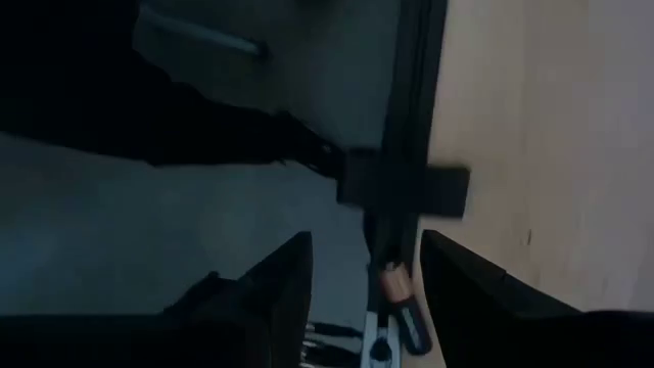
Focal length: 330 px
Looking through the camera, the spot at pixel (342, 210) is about 6.8 inches away.
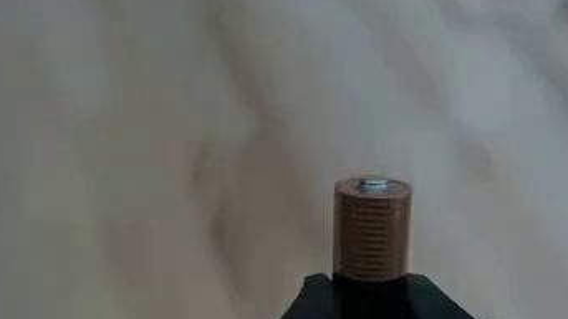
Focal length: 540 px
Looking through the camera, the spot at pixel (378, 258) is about 3.6 inches away.
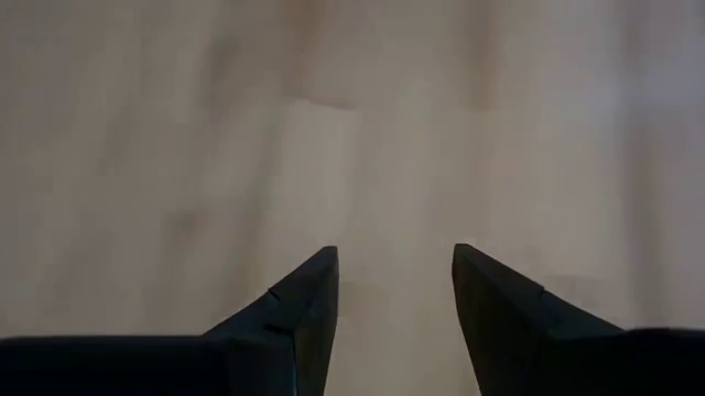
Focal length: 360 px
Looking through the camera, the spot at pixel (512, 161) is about 9.4 inches away.
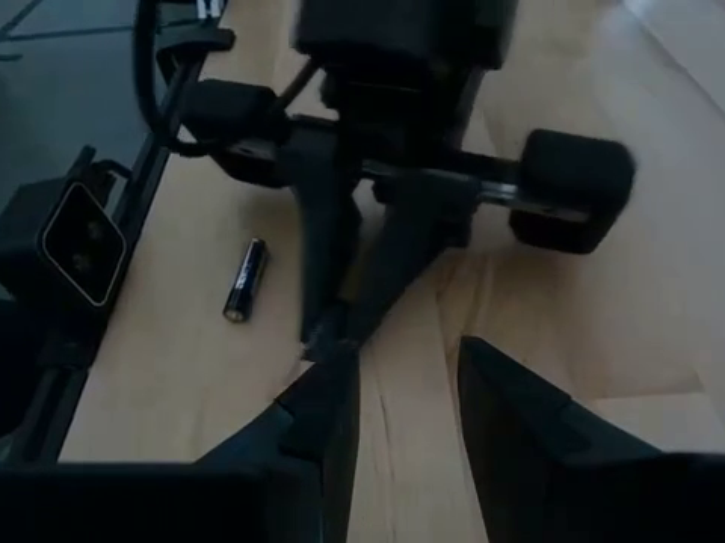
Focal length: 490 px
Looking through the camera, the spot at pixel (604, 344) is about 7.7 inches away.
